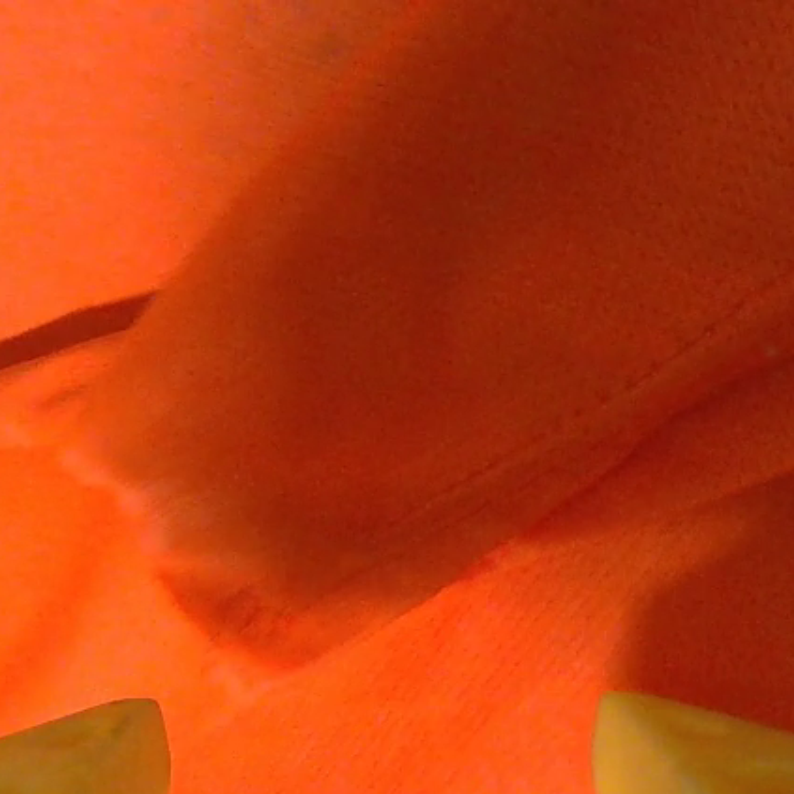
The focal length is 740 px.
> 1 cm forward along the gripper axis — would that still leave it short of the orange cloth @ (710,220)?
yep
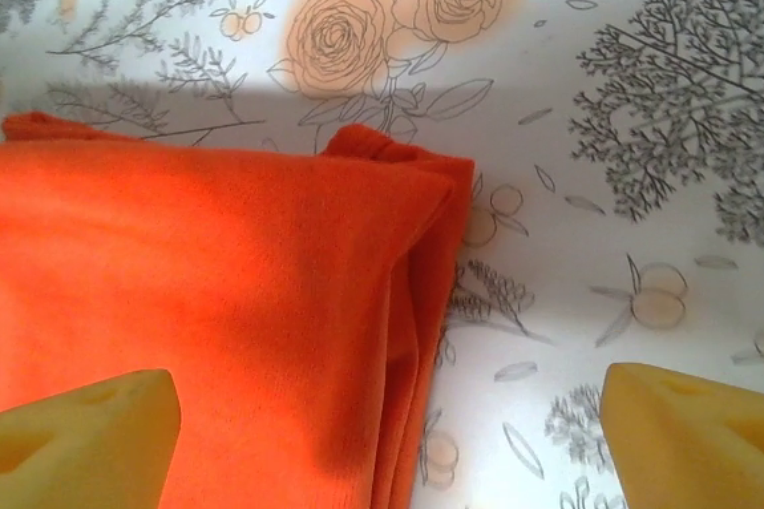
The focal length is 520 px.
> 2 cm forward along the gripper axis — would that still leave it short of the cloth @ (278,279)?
yep
